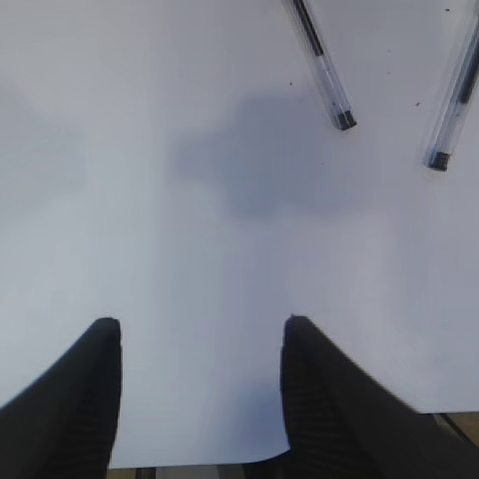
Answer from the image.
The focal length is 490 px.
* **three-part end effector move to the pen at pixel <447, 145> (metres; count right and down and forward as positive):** [+0.133, -0.016, +0.163]
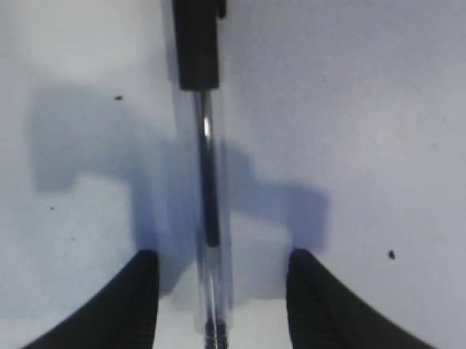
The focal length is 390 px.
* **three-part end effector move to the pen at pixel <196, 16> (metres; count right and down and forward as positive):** [-0.007, -0.075, -0.005]
